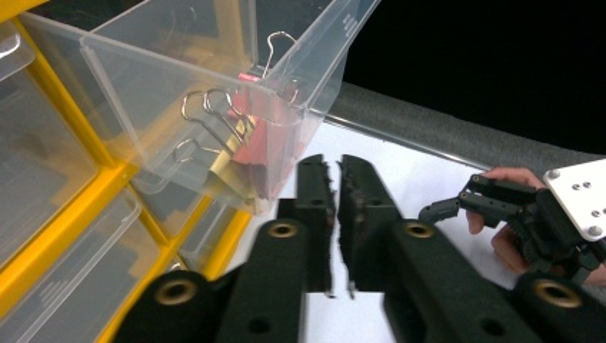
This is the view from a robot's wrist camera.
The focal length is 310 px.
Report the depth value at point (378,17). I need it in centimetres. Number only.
107

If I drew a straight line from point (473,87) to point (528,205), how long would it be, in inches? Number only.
41

